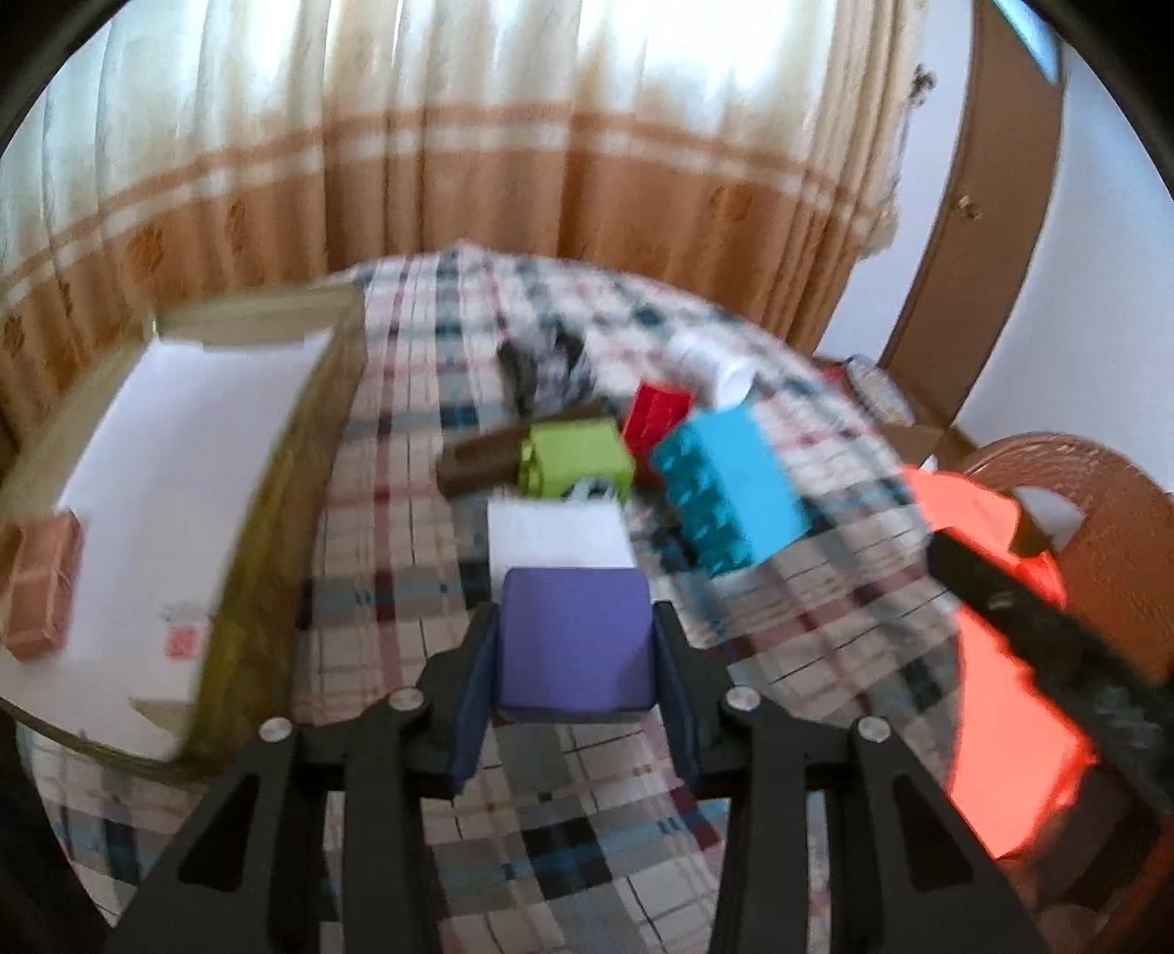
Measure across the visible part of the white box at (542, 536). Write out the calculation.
Actual size ~ 5.1 cm
Opposite edges: (489, 549), (620, 519)
Size in the image = sqrt((620 - 489)**2 + (549 - 519)**2) = 134 px
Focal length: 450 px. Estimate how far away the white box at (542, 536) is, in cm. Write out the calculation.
Distance = focal length * actual size / size in the image = 450 * 5.1 / 134 = 17.1 cm
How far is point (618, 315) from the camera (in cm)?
34.8
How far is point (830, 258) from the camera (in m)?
0.640
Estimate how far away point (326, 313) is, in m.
0.251
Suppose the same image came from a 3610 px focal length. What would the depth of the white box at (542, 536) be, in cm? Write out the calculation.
Distance = focal length * actual size / size in the image = 3610 * 5.1 / 134 = 137.4 cm
